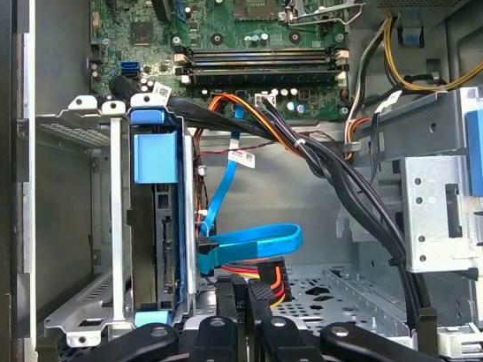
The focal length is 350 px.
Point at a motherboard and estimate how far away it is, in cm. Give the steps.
Location: (188, 19)
Endpoints: (92, 34), (346, 34)
Size in pixels = 346 - 92 = 254 px
Physical size ≈ 24.3 cm
Distance = focal length × physical size / size in pixels = 350 × 24.3 / 254 = 33.5 cm
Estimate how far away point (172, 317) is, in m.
0.179
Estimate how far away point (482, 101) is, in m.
0.186
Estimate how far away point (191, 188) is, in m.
0.195
